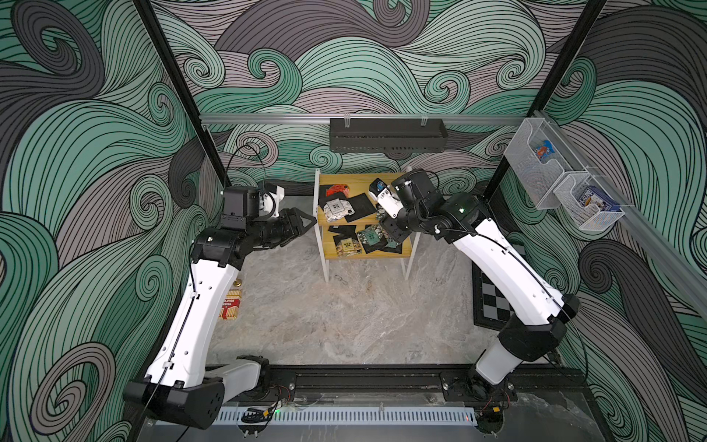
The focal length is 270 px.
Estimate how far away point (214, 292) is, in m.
0.421
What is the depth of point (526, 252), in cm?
101.1
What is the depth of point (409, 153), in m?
1.120
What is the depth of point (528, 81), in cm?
89.1
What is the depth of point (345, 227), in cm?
91.2
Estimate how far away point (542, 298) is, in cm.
42.0
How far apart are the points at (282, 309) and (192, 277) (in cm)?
52.0
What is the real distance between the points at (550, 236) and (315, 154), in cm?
90.8
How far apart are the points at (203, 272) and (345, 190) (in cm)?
44.6
